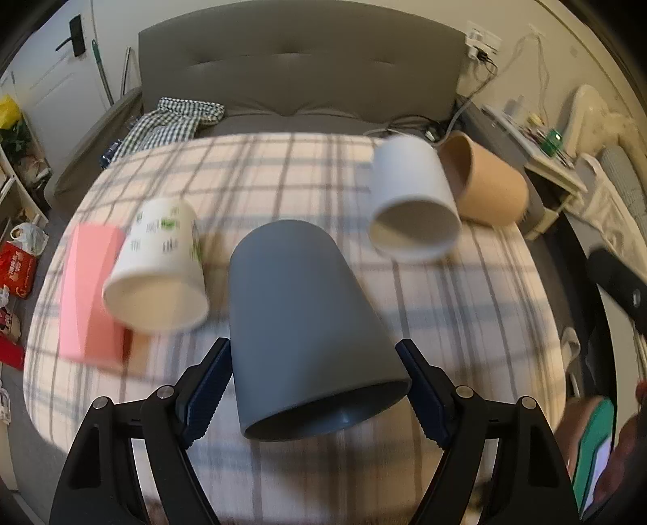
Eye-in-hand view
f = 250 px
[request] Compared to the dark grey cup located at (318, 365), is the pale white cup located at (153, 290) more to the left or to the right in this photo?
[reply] Left.
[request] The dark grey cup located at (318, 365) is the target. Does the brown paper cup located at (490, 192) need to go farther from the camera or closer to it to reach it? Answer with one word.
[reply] Closer.
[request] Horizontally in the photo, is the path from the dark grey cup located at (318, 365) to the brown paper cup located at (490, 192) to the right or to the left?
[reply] Right.
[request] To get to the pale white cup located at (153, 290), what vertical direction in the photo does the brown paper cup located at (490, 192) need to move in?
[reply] Down.
